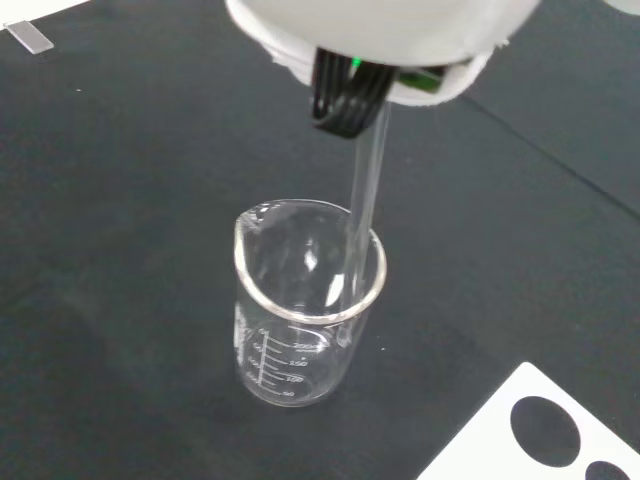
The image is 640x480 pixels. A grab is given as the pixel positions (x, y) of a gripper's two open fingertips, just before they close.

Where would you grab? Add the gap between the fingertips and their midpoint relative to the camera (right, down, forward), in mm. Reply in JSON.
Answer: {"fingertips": [[209, 270], [392, 306]], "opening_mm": 90, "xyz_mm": [-10, 23, 294]}

